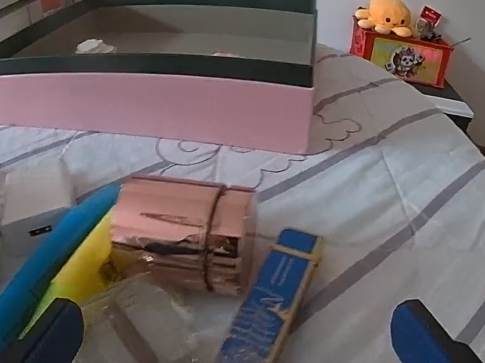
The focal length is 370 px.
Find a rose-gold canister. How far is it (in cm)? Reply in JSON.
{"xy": [193, 232], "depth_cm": 13.1}
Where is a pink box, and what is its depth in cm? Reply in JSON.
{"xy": [219, 68], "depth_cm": 20.6}
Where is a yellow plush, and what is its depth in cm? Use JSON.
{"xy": [385, 14], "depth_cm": 99.2}
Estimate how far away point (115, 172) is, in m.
0.216
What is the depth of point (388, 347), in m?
0.129
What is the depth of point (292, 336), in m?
0.136
